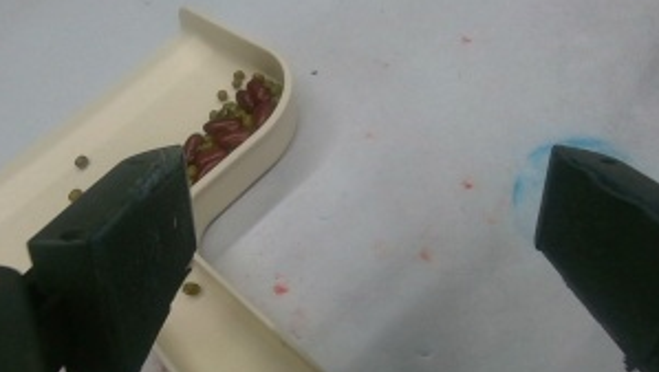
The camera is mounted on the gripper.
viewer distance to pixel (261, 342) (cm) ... 14
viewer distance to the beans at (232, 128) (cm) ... 18
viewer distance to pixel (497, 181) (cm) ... 15
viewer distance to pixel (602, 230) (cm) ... 8
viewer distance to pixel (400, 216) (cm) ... 15
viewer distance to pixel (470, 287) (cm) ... 14
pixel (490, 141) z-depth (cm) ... 16
